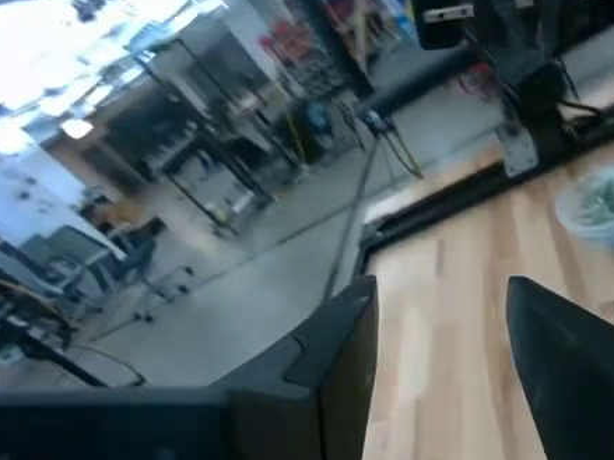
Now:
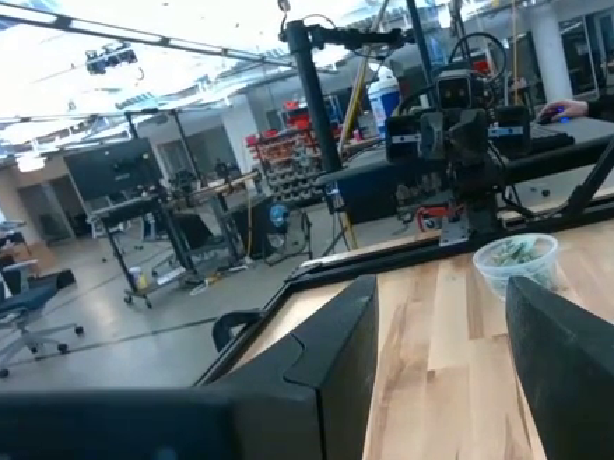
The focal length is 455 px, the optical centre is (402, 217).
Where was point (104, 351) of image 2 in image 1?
[218, 283]
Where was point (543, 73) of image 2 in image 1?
out of view
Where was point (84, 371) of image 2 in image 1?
[209, 303]
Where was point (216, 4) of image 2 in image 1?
out of view
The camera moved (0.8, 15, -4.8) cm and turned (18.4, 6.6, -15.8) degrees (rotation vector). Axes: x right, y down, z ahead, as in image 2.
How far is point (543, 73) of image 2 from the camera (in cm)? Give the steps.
Same point in image 1: out of view, so can't triangulate
Depth ≈ 422.8 cm
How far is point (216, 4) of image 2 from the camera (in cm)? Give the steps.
Same point in image 1: out of view, so can't triangulate
Depth ≈ 417.3 cm
